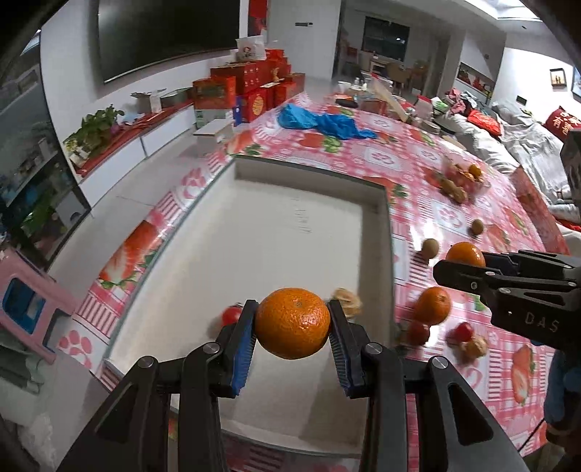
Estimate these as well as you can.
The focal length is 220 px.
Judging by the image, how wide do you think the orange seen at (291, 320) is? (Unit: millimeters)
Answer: About 34 mm
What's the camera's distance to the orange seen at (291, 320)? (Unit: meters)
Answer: About 0.094 m
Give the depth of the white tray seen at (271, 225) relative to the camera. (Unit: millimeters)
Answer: About 254 mm
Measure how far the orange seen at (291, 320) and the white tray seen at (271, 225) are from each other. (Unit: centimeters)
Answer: About 17.2 cm
